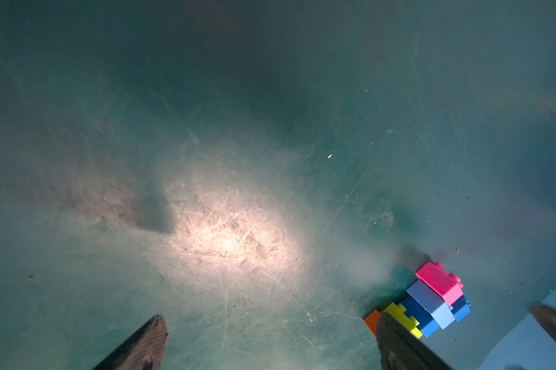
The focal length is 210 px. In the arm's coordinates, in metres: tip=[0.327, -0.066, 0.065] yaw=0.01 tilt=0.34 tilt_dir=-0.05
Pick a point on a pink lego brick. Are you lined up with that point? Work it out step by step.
Pink lego brick: pixel (444, 283)
Where the gripper would land: (246, 238)
Gap right in the picture: about 0.200 m
Gap up in the picture: about -0.091 m
Picture right, in the arm's axes = (cos(yaw), sin(yaw)) = (cos(0.01), sin(0.01)) = (1.000, 0.010)
Picture up, in the arm's axes = (-sin(yaw), cos(yaw)) = (-0.010, 1.000)
Move = gap right * picture right + gap up * picture up = 0.200 * (1.000, 0.010) + (-0.091) * (-0.010, 1.000) = (0.201, -0.089) m
Target = tip + move = (0.327, -0.066) + (0.201, -0.089) = (0.528, -0.155) m
Distance to move = sqrt(0.201^2 + (-0.089)^2) = 0.220 m
Lined up (within 0.02 m)? 0.220 >= 0.02, so no
